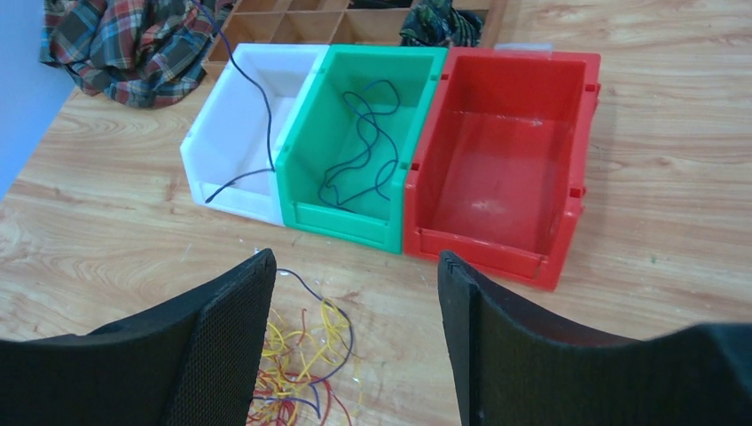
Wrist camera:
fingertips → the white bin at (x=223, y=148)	0.331 m
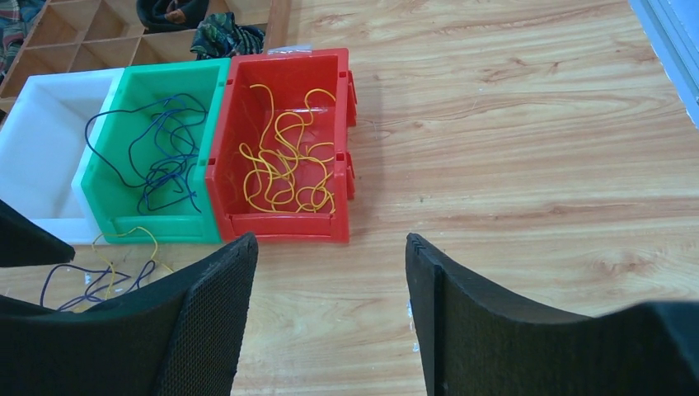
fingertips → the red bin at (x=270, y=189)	0.238 m
